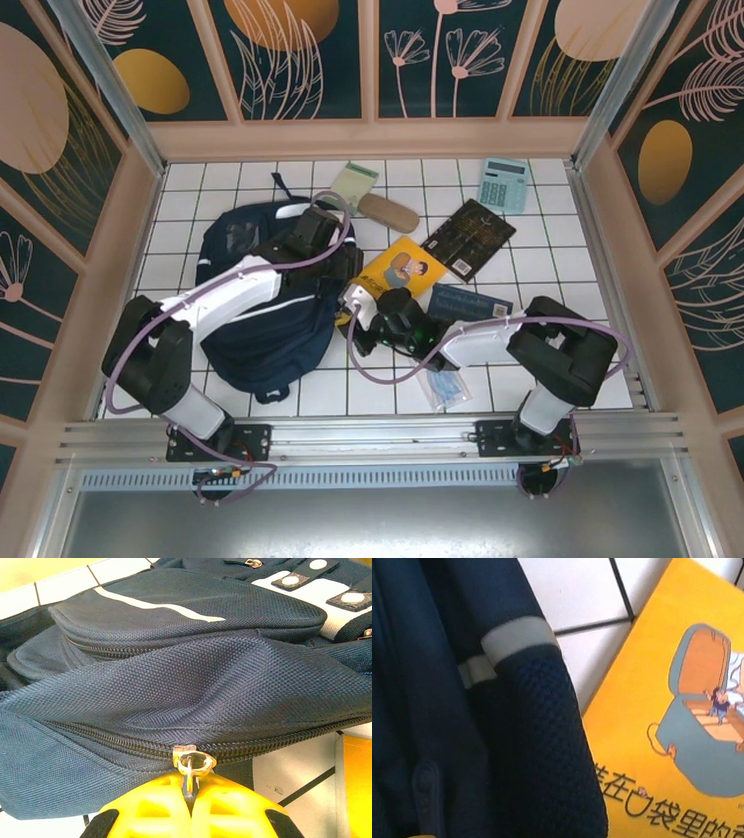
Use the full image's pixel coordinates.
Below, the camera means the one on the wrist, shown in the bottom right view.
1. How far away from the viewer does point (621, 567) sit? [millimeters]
256 millimeters
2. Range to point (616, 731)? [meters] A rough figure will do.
0.21 meters
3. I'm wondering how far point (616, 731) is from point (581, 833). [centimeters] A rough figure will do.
10 centimeters
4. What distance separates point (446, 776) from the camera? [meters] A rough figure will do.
0.14 meters
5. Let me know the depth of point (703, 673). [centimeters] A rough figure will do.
23 centimeters
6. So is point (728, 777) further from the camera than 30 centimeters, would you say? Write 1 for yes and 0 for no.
0
